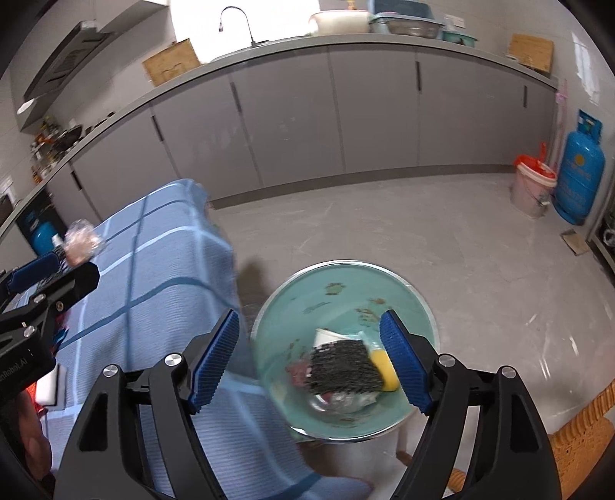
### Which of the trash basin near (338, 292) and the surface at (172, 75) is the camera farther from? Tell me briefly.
The surface at (172, 75), by depth.

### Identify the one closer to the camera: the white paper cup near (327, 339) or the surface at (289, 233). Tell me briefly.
Should be the white paper cup near (327, 339).

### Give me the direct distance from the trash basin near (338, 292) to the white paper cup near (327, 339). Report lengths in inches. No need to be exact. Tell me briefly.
Straight line: 4 inches.

